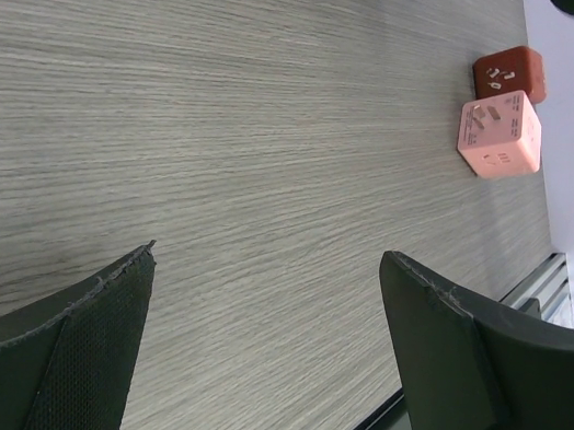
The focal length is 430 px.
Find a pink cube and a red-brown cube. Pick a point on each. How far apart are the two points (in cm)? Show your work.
Pink cube: pixel (500, 127), depth: about 40.3 cm
Red-brown cube: pixel (516, 68), depth: about 44.3 cm
Gap in the image plane: about 7.9 cm
Depth gap = 44.3 - 40.3 = 4.0 cm
Distance = sqrt(gap in the image plane^2 + depth gap^2) = sqrt(7.9^2 + 4.0^2) = 8.9 cm
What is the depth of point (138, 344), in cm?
13.3
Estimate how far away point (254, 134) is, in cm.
23.5
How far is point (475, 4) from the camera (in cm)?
49.6
